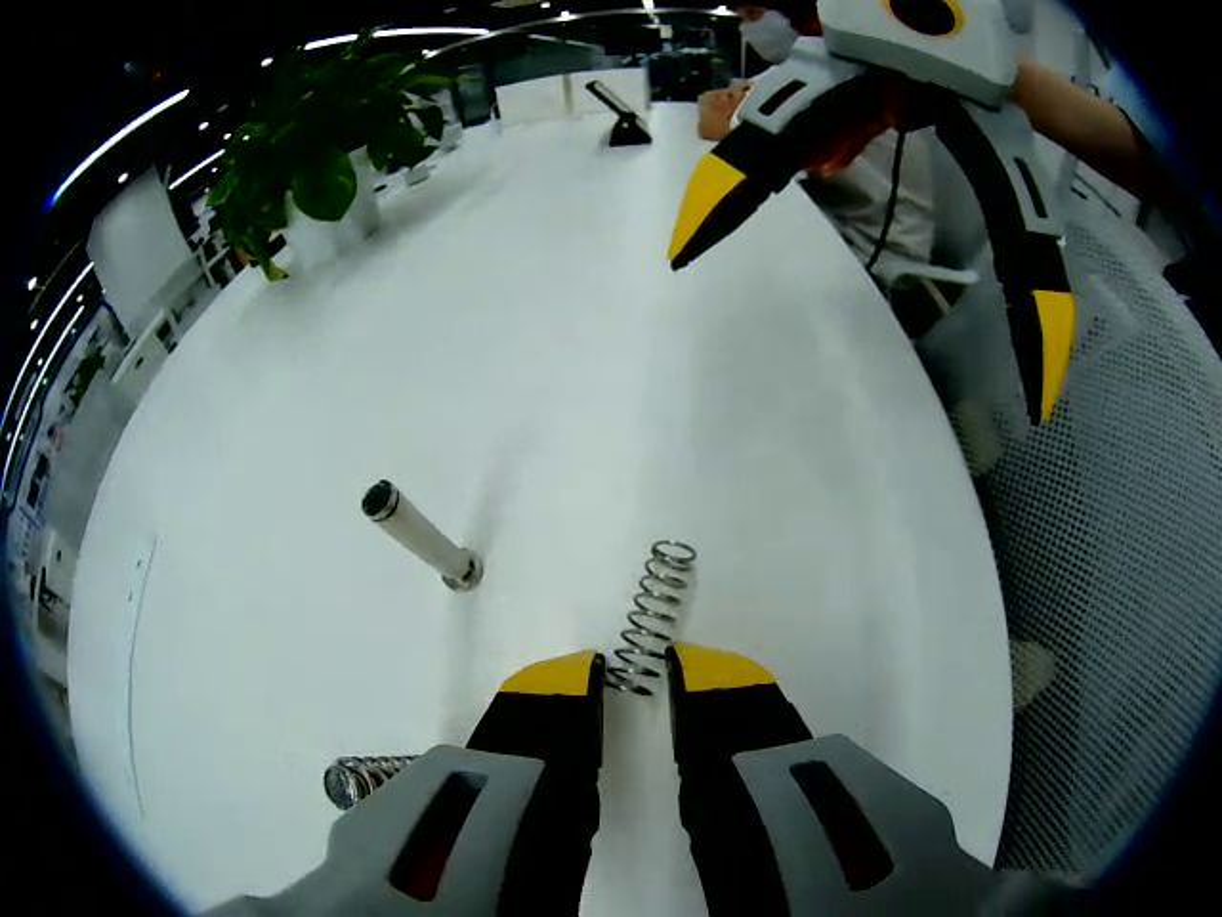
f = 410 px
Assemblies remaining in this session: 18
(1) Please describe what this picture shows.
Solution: A fisheye view shows two grippers with yellow-and-black tips at a white table holding coiled metal springs and a slender cylindrical part, with a leafy green plant and a person in the background.
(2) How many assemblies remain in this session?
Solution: 18 assemblies
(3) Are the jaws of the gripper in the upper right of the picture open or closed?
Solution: Open
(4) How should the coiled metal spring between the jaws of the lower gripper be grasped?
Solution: Gently, without crushing its coils
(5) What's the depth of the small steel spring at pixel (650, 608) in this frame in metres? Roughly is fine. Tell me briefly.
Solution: The depth is 0.13 meters.
